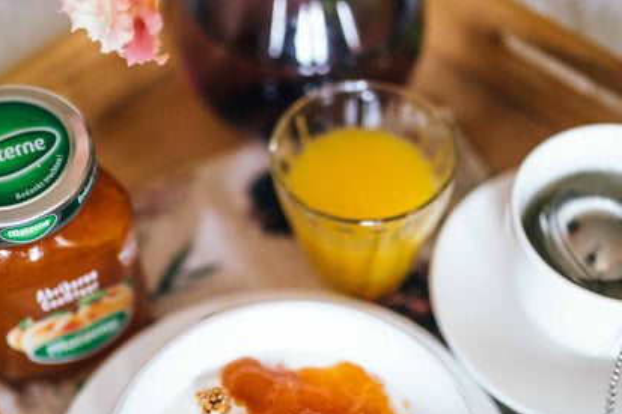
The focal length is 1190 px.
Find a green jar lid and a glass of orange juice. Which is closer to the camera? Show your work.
Green jar lid: pixel (6, 164), depth ≈ 46.1 cm
Glass of orange juice: pixel (363, 179), depth ≈ 55.9 cm
Comparison: 46.1 < 55.9
Answer: green jar lid
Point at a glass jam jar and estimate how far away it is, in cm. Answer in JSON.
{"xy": [30, 234], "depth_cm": 45.4}
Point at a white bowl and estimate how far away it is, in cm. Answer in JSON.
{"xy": [326, 350], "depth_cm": 49.8}
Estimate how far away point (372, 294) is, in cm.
56.7
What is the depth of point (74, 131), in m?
0.472
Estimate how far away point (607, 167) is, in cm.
51.4
